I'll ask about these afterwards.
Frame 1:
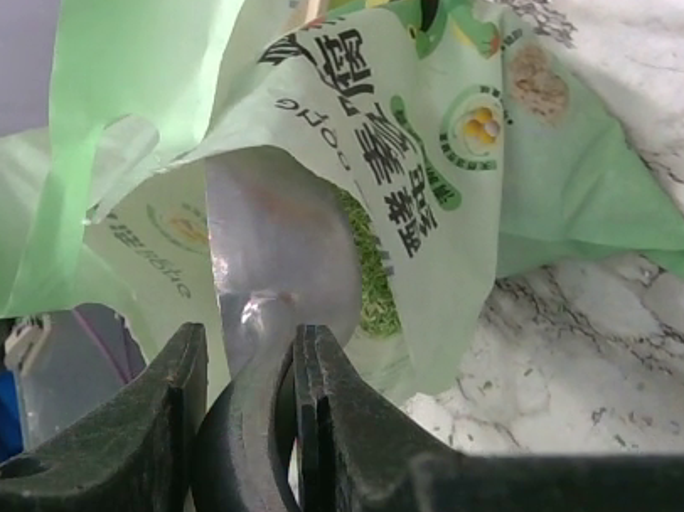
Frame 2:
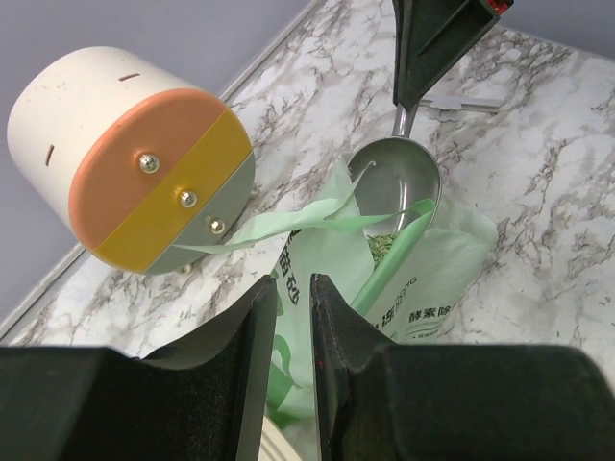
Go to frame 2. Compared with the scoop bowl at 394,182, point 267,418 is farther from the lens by eighty-eight millimetres.
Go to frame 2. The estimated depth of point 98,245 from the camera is four hundred two millimetres.
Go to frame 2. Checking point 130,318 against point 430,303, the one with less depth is point 430,303.
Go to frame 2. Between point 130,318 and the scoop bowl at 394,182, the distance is four hundred fifty-two millimetres.
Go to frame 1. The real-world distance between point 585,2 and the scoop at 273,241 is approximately two hundred eighty-eight millimetres.
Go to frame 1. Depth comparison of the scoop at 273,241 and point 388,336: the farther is point 388,336.
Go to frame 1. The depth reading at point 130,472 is seventy millimetres.
